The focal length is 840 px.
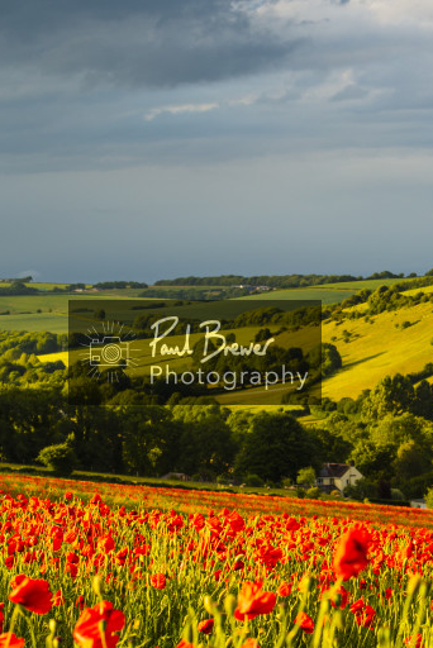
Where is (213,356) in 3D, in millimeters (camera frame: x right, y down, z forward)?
(-297, 2822, 69834)

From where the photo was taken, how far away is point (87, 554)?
5851 millimetres

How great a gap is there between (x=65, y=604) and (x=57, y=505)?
3761 millimetres

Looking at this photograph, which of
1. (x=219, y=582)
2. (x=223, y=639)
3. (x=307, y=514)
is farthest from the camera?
(x=307, y=514)

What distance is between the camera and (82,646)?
2437 mm

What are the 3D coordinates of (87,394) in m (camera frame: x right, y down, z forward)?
(-10.64, 5.94, 69.09)

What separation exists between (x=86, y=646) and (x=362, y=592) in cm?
422

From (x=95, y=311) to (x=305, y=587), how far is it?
63.2m

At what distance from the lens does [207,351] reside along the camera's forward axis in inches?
2658

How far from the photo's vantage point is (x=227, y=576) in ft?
19.9

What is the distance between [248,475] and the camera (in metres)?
68.7

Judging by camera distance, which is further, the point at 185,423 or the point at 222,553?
the point at 185,423

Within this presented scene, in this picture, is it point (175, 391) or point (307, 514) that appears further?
point (175, 391)

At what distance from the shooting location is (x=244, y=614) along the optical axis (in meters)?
2.57

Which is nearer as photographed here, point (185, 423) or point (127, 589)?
point (127, 589)

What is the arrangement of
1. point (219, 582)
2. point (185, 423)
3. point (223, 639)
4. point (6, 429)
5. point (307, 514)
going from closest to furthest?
point (223, 639) < point (219, 582) < point (307, 514) < point (6, 429) < point (185, 423)

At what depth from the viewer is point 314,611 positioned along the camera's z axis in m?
5.70

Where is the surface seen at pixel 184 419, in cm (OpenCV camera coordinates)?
(-280, 834, 7189)

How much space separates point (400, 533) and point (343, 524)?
129cm

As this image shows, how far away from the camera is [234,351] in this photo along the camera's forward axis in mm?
71519

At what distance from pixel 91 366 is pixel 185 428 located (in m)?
9.72

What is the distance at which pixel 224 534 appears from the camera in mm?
7059

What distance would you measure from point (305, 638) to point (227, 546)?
86.8 inches
